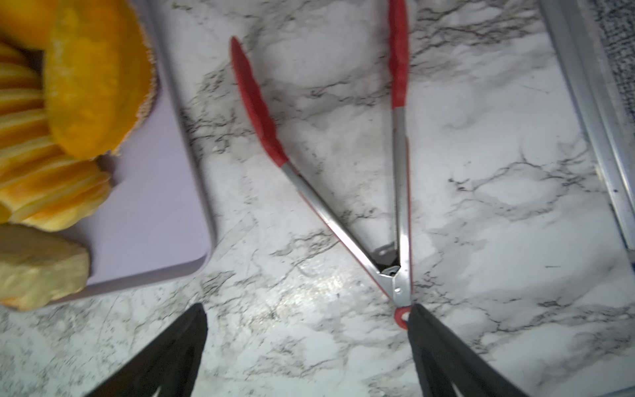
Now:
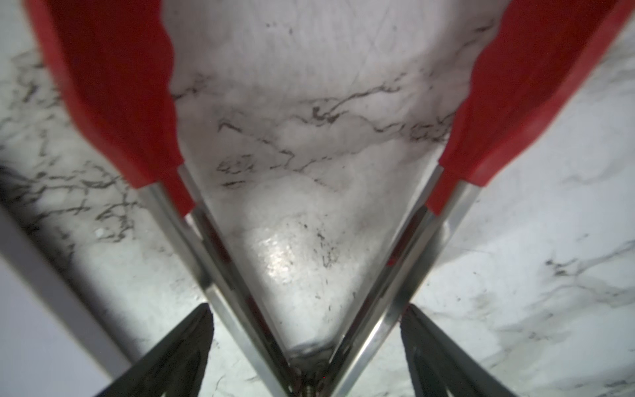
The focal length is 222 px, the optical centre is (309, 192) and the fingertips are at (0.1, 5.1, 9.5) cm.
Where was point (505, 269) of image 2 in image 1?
[423, 183]
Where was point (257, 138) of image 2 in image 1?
[287, 104]
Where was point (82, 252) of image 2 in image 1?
[205, 158]
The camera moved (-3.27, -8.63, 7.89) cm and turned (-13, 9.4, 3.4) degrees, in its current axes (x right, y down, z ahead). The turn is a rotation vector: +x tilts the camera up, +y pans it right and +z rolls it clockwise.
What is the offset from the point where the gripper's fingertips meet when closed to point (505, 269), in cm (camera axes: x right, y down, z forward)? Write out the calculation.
Match in image 1: (423, 183)
Lens distortion: small
With the camera's turn undone = (423, 183) rotated by (13, -9.4, -3.4) degrees = (381, 128)
Parallax in y = 128 − 269 = -141 px
Pixels from centre = 128 − 192 = -64 px
Depth = (focal length × move down − pixels from centre × move ahead) / parallax = (222 × (-8.63) − (-64) × 7.89) / (-141) = (-1915.86 − (-504.96)) / (-141) = -1410.9 / (-141) = 10.0 cm
Right of the camera ≈ 8.9 cm
Down from the camera ≈ 3.3 cm
From the fingertips = (right, down, depth) − fingertips = (8.9, 3.3, 10.0) − (0.1, 5.1, 9.5) = (8.8, -1.8, 0.5) cm
If I closed now, would that point be between the fingertips? no
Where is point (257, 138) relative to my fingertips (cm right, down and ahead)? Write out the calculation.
Match in image 1: (287, 104)
Lens distortion: small, but non-square pixels can throw off triangulation
Depth by eye ≈ 7.8 cm
Right of the camera = (x − centre x) × depth / focal length = (257 − 309) × 7.8 / 222 = -1.8 cm
Down from the camera = (y − centre y) × depth / focal length = (138 − 192) × 7.8 / 222 = -1.9 cm
From the fingertips = (right, down, depth) − fingertips = (-1.8, -1.9, 7.8) − (0.1, 5.1, 9.5) = (-1.9, -7.0, -1.7) cm
If I closed now, would that point be between the fingertips? no
